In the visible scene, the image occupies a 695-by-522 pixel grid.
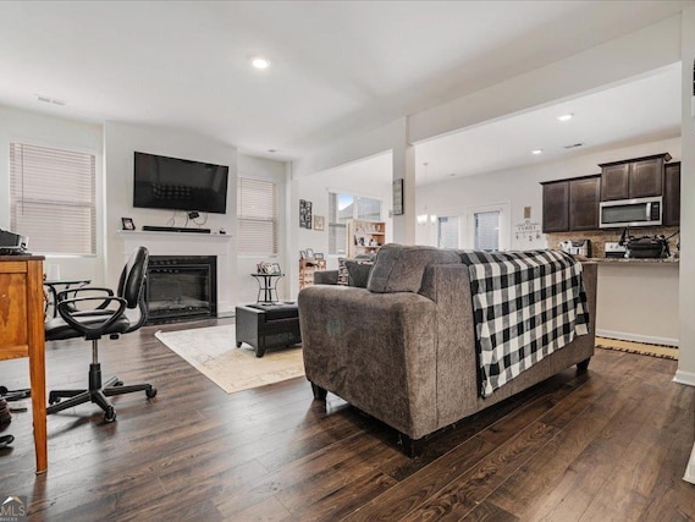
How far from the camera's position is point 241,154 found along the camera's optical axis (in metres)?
6.37

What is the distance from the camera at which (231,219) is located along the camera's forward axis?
600cm

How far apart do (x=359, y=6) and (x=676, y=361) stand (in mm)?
4048

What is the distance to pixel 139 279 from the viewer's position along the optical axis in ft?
7.69

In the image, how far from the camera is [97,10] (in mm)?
2584

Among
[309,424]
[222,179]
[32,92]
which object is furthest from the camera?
[222,179]

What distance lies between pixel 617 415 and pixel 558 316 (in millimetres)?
649

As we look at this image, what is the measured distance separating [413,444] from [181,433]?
47.4 inches

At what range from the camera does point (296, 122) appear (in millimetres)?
4884

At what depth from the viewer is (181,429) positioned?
194 cm

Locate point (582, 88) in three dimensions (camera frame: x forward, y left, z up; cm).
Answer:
(321, -204, 150)

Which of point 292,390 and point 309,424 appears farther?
point 292,390

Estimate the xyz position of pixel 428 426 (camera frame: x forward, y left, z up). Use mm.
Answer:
(1693, -373, -765)

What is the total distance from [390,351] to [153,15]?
2.93m

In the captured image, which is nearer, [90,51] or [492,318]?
[492,318]

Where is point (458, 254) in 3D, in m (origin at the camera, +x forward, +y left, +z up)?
(1.87, -0.57, 0.03)

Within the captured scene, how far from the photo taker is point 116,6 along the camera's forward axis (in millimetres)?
2549

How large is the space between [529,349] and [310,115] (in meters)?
3.75

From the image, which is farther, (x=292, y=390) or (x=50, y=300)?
(x=50, y=300)

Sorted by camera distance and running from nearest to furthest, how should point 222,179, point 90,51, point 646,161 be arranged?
1. point 90,51
2. point 646,161
3. point 222,179

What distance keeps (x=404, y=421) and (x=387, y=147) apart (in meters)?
3.96

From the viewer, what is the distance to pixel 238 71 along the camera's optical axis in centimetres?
350

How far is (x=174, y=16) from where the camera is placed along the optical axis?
8.74 feet
